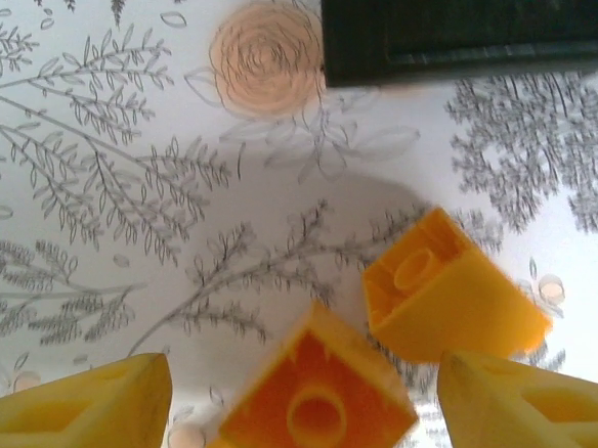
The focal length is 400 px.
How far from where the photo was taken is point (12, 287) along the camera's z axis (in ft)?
0.450

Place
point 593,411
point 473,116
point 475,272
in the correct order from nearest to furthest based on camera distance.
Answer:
point 593,411
point 475,272
point 473,116

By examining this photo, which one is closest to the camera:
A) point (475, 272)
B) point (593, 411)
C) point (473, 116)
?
point (593, 411)

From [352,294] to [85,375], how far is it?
0.077 metres

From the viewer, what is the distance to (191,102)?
134 mm

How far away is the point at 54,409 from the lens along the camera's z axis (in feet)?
0.234

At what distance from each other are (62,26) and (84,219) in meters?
0.069

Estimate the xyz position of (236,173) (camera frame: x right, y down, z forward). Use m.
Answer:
(-0.021, -0.017, 0.132)

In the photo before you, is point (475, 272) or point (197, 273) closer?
point (475, 272)

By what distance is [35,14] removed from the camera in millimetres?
140

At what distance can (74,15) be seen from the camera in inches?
5.48

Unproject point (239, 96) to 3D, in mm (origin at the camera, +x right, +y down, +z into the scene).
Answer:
(-20, -43, 133)

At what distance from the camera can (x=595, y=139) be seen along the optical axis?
0.123m

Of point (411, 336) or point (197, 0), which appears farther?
point (197, 0)

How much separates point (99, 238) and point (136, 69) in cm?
6.0

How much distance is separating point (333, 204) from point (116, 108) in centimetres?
8.2

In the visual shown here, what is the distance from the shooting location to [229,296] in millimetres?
131

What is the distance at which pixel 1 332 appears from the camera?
0.449ft

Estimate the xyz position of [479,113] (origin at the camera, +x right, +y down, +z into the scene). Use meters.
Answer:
(0.057, -0.035, 0.126)

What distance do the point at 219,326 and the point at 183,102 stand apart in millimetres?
76

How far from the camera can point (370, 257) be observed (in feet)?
0.418

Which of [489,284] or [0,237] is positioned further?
[0,237]

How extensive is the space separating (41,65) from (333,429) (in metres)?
0.151
